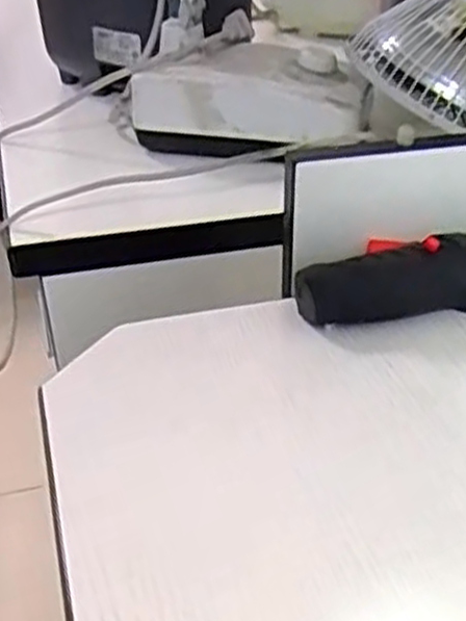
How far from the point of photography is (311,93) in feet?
2.22

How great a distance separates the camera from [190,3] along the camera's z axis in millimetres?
694

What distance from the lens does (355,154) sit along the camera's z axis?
484 millimetres

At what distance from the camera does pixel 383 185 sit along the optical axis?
510mm

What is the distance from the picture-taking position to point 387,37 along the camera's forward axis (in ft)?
2.11

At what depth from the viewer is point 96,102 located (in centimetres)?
76.0

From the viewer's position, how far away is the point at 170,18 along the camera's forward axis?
708 millimetres
